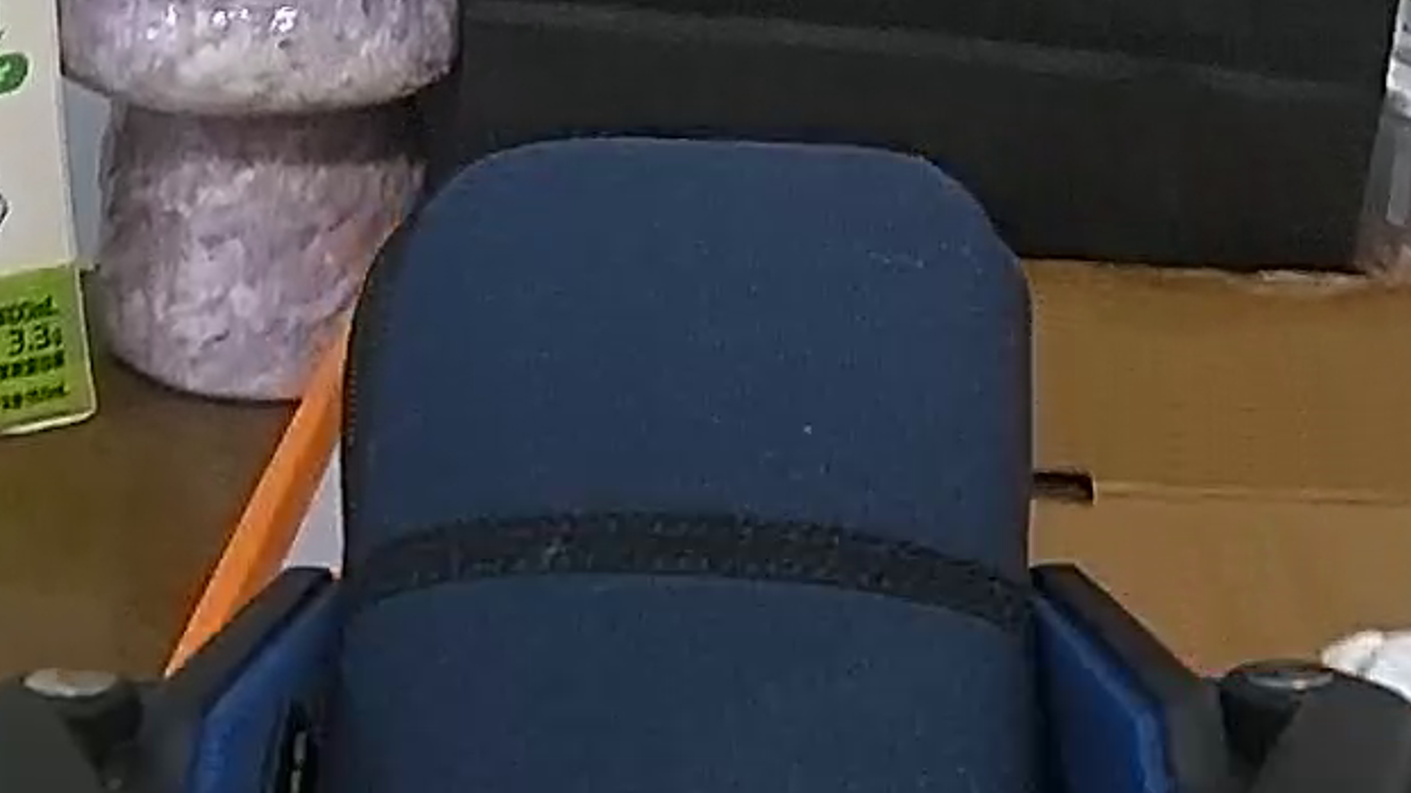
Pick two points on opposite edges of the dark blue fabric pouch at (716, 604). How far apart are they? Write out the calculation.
Physical size: about 5.7 cm
Edge pixels: (336, 619), (1033, 593)
Size in pixels = sqrt((1033 - 336)^2 + (619 - 593)^2) = 697 px
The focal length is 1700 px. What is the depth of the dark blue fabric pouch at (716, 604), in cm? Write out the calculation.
Depth = focal length * physical size / size in pixels = 1700 * 5.7 / 697 = 13.9 cm
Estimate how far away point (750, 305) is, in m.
0.157
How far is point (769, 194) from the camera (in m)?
0.170
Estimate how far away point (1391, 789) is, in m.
0.086
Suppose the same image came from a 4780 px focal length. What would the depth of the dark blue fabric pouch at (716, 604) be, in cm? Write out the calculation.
Depth = focal length * physical size / size in pixels = 4780 * 5.7 / 697 = 39.1 cm
